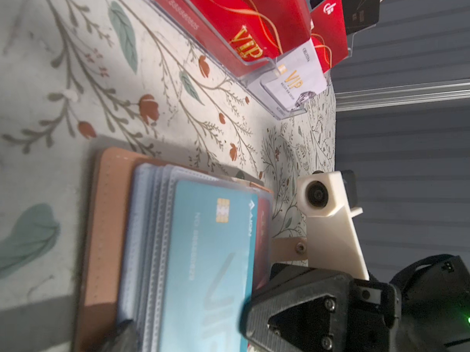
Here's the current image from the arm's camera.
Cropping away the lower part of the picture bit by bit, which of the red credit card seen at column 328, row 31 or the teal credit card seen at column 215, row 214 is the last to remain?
The red credit card
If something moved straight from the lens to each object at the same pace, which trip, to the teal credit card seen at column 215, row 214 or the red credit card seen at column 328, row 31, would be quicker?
The teal credit card
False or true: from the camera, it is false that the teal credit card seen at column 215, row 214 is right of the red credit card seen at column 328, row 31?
True
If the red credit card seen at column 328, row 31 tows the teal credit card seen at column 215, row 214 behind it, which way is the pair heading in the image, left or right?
Right
